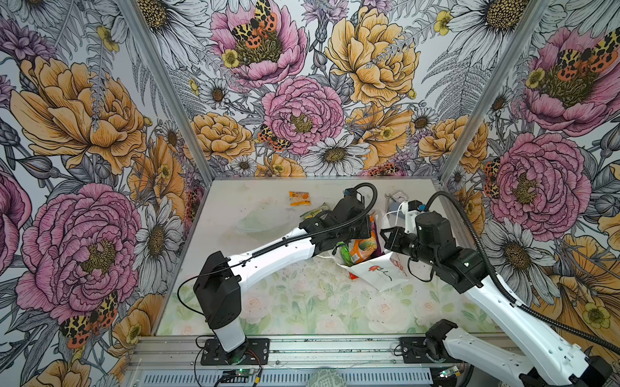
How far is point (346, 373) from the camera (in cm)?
72.2
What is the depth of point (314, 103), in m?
0.971
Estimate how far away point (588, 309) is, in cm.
61.8
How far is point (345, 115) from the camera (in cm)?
101.5
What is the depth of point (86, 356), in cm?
59.4
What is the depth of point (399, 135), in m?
1.086
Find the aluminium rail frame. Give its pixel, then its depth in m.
(371, 361), 0.748 m
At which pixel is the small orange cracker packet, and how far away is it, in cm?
(296, 198), 112.2 cm
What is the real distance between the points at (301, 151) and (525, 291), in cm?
98.3
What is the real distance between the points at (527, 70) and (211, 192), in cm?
128.9
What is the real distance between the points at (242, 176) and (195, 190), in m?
0.234
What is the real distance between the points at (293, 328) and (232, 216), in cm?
53.0
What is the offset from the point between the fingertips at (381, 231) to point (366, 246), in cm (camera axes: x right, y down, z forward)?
-4.9, 4.1, -1.8
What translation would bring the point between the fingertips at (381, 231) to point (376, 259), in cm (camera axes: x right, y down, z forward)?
-3.1, 6.8, -6.6
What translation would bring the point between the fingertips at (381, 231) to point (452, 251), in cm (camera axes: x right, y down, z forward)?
10.7, 1.9, -19.6
